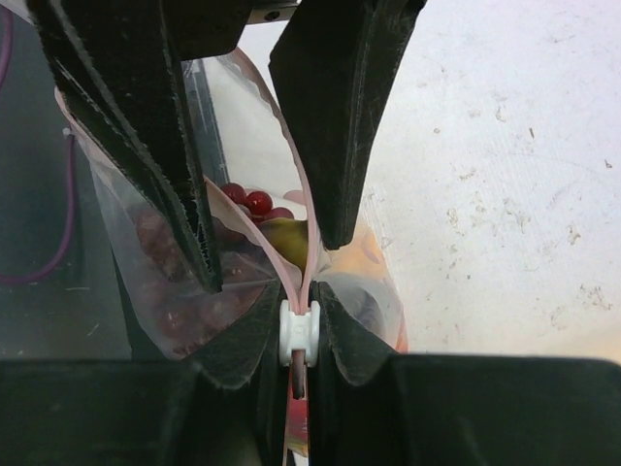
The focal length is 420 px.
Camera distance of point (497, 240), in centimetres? 45.6 cm
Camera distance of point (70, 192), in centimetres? 45.3 cm
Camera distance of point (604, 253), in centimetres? 45.7 cm
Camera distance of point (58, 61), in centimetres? 10.2 cm
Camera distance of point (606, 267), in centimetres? 45.4 cm
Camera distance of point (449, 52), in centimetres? 49.5 cm
